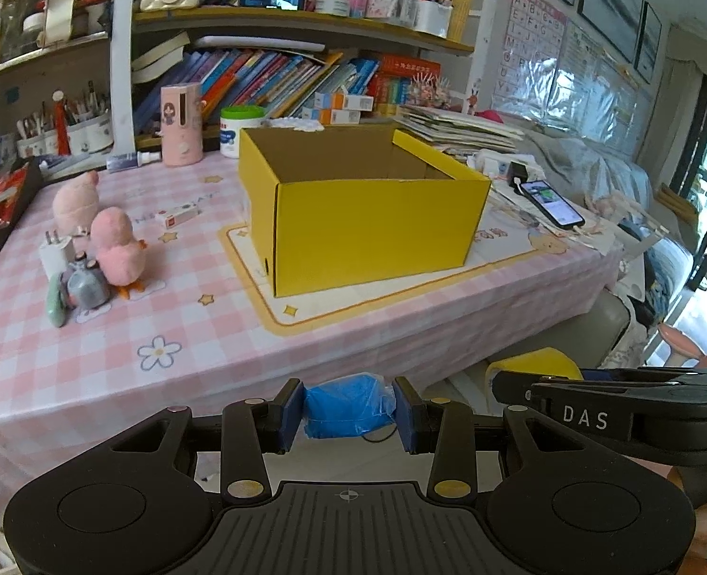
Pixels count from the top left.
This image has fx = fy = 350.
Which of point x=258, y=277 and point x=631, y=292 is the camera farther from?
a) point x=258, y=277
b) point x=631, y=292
b

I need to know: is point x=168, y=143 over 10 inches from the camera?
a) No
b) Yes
b

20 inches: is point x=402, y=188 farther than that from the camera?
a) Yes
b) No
b

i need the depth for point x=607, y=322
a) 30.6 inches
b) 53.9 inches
a

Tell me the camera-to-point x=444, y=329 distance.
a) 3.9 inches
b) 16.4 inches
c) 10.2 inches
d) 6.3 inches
b

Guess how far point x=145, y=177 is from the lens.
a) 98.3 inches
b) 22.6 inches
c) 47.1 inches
b

